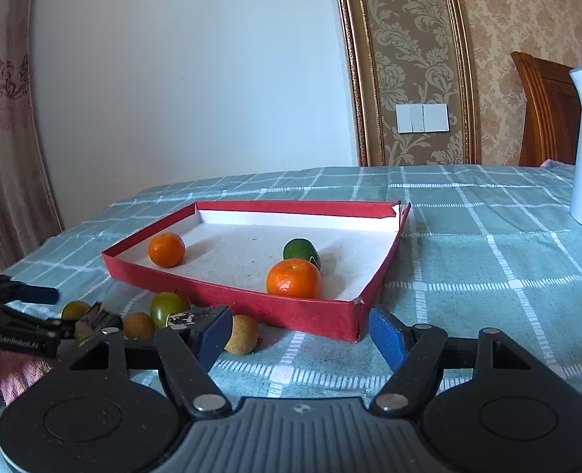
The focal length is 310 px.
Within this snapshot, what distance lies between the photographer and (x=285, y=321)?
0.719ft

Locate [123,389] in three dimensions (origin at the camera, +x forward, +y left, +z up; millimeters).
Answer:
(56, 37, -34)

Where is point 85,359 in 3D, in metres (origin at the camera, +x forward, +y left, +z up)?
(0.069, 0.059, -0.035)

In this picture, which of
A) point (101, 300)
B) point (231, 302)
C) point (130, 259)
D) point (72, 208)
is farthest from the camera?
point (72, 208)

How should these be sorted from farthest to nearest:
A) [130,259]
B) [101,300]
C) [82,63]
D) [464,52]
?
[82,63]
[464,52]
[130,259]
[101,300]

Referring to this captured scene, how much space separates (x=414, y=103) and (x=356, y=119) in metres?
0.193

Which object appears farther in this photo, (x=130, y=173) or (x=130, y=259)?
(x=130, y=173)

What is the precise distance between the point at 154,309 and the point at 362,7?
0.935 metres

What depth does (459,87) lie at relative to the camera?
2.623ft

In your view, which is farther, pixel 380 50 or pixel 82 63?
pixel 82 63

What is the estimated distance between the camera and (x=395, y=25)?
73.8cm

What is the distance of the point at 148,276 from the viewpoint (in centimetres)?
28.6

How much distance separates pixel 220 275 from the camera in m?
0.316

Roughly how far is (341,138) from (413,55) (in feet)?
1.192

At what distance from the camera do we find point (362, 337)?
20.5cm

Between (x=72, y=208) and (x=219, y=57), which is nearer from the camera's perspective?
(x=219, y=57)

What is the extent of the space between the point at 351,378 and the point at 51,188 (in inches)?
55.01

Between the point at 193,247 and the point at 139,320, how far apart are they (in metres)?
0.176

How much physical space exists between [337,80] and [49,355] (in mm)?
984

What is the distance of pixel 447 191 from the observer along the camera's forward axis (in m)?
0.462

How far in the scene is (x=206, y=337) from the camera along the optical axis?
0.099m

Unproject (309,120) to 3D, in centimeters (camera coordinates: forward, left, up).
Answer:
(94.3, -5.6, 37.0)

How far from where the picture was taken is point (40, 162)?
950mm
